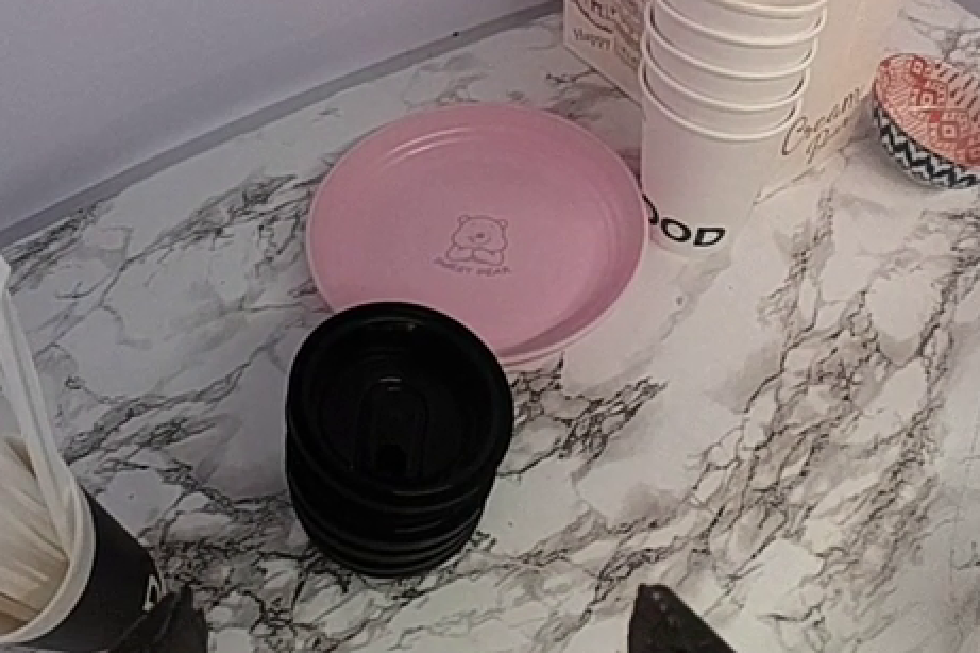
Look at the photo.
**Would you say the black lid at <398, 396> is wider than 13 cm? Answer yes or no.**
no

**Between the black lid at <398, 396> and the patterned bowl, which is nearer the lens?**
the black lid

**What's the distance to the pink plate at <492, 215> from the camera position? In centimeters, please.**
43.9 cm

